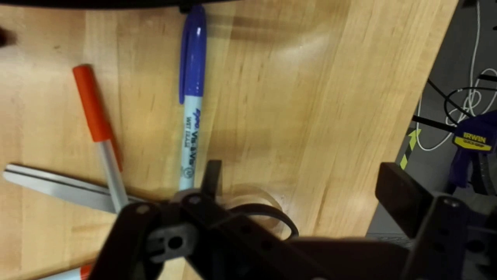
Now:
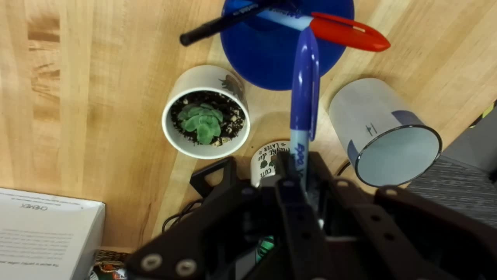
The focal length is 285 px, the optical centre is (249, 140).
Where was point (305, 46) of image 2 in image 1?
moved
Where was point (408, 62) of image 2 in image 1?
out of view
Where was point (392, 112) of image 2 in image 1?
out of view
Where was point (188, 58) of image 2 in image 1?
out of view
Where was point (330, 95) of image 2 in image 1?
out of view
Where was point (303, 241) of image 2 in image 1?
on the gripper
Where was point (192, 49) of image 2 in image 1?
out of view
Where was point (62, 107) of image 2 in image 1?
out of view
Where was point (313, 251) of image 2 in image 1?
on the gripper
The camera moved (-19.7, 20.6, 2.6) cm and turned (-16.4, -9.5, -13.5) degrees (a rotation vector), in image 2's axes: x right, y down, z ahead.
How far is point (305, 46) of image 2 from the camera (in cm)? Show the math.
Match in image 1: it moved, so can't triangulate
Depth ≈ 14.5 cm
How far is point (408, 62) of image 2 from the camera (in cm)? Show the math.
Match in image 1: out of view, so can't triangulate
Depth ≈ 29.6 cm
